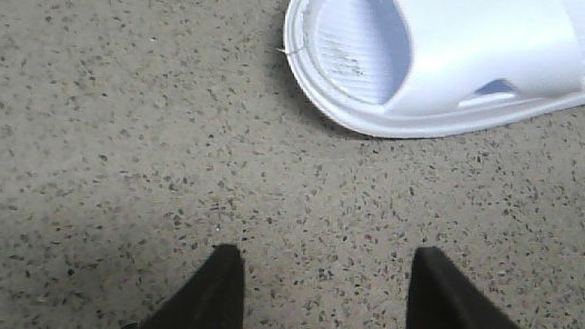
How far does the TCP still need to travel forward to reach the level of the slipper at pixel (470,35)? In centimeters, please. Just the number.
13.3
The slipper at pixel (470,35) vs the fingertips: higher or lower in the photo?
higher
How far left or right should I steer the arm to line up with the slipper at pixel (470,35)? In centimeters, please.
right by 6.1
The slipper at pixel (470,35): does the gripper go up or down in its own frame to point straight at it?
up
